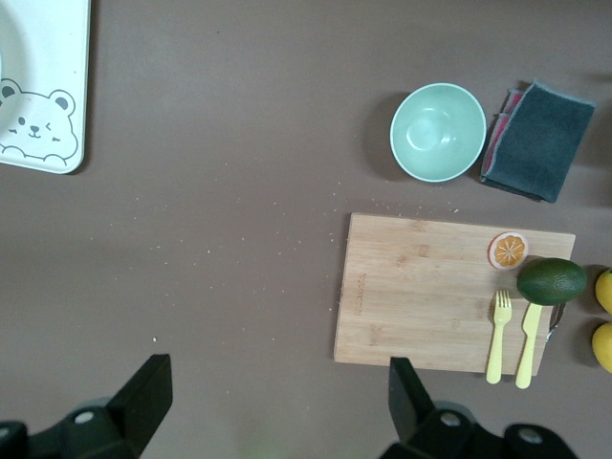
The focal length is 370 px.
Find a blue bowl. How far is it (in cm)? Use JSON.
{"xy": [438, 126], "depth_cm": 49.1}
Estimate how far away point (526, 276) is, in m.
0.509
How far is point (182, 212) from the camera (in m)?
0.534
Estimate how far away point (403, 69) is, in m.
0.488
